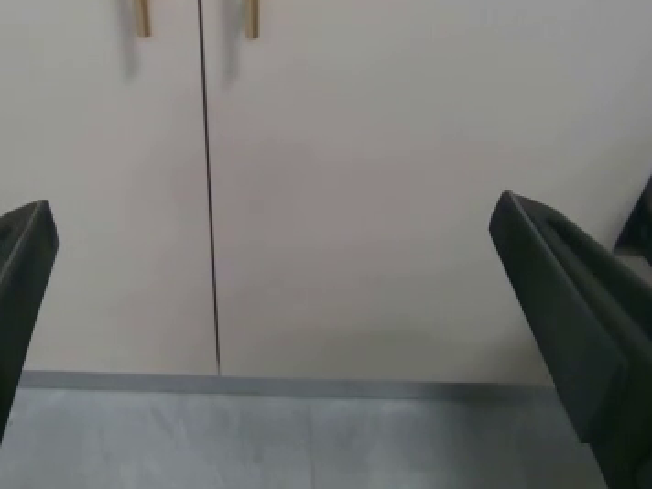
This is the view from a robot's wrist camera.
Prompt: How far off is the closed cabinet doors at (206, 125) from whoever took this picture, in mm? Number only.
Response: 490

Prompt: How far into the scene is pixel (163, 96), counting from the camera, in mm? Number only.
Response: 465

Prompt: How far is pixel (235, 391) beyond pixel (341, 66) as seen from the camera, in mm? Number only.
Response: 332

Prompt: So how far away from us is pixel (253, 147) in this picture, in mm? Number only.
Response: 509

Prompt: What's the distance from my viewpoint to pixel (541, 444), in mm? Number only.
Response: 817

